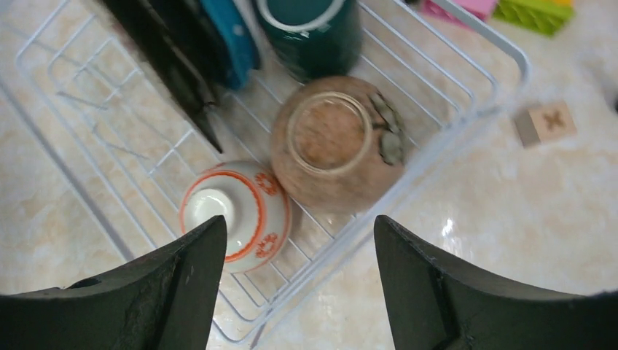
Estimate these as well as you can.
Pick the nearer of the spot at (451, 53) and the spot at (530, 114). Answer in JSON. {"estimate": "spot at (530, 114)"}
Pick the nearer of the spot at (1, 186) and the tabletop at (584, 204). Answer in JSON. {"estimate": "tabletop at (584, 204)"}
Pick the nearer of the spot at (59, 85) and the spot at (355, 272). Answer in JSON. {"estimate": "spot at (355, 272)"}
